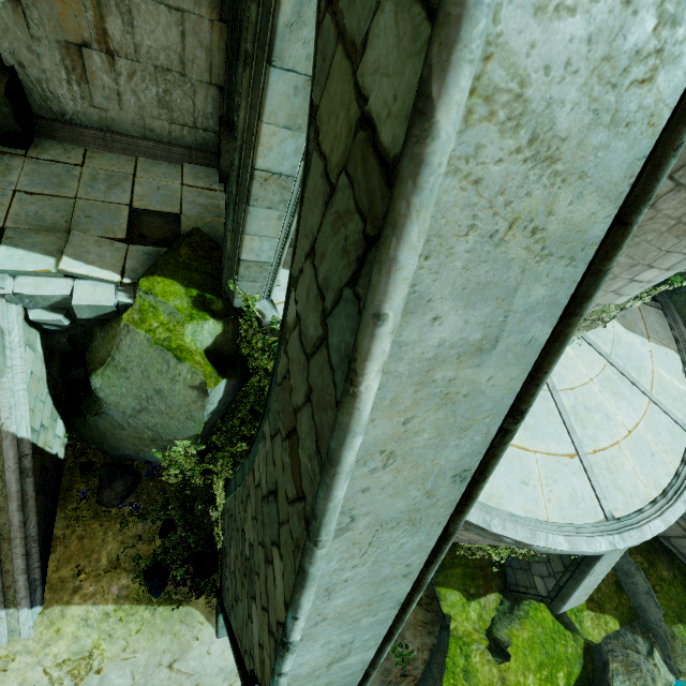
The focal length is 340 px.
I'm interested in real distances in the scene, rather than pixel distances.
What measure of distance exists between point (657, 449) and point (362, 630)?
32.0ft

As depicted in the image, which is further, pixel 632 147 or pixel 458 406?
pixel 458 406

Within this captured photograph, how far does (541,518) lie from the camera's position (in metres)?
6.26

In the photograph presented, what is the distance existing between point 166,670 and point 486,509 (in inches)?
274

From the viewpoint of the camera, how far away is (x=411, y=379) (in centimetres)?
107

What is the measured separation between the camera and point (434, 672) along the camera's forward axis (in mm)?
7332

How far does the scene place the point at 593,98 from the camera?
791 mm

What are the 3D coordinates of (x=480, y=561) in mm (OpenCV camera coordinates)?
(3338, 5286, 8312)

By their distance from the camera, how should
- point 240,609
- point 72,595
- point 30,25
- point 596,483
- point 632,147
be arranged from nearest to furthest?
point 632,147, point 240,609, point 30,25, point 72,595, point 596,483

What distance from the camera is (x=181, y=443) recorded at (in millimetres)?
6043

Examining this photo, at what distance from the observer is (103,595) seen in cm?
630

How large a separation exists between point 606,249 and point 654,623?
11.5 m

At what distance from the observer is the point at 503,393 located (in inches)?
50.3

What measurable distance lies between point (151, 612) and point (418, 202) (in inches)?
345

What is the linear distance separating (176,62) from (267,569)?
7.41 m

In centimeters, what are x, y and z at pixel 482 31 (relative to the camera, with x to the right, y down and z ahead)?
(25, -56, 62)

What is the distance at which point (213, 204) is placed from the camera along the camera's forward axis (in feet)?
22.4

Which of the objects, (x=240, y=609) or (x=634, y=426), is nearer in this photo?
(x=240, y=609)

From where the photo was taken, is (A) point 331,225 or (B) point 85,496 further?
(B) point 85,496

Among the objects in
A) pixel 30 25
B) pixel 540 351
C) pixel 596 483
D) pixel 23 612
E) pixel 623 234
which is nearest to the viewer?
pixel 623 234

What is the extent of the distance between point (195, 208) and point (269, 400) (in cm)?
549

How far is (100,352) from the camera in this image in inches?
224

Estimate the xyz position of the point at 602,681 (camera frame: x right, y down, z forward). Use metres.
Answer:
(5.76, 7.50, 7.61)
